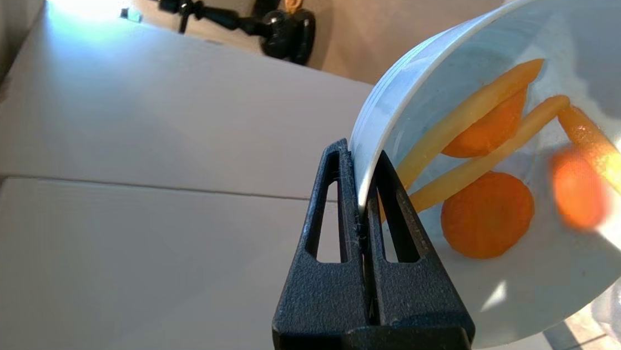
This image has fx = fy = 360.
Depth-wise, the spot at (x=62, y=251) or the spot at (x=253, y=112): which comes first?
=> the spot at (x=62, y=251)
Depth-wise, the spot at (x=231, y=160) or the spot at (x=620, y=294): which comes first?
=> the spot at (x=620, y=294)
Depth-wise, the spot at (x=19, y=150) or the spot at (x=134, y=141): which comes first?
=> the spot at (x=19, y=150)
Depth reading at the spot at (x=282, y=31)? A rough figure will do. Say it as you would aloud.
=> sixty-three inches
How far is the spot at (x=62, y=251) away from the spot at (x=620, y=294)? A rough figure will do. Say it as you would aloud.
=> nineteen inches
